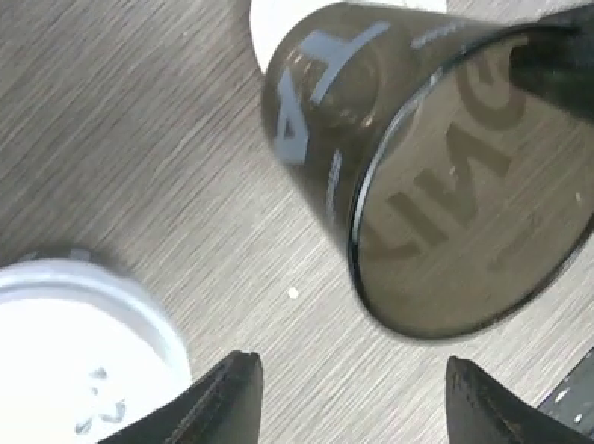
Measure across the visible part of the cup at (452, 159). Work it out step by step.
Actual span ≈ 10.2 cm
Edges: (359, 3), (534, 296)
Span in the image = √((534 − 359)² + (296 − 3)²) = 341 px
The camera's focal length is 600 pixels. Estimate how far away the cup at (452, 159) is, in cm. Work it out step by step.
Distance from the camera = focal length × actual span ÷ span in the image = 600 × 10.2 ÷ 341 = 17.9 cm
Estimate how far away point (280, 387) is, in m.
0.33
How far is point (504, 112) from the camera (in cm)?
16.6
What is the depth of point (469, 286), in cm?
18.3
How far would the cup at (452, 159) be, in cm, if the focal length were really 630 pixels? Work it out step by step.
Distance from the camera = focal length × actual span ÷ span in the image = 630 × 10.2 ÷ 341 = 18.8 cm
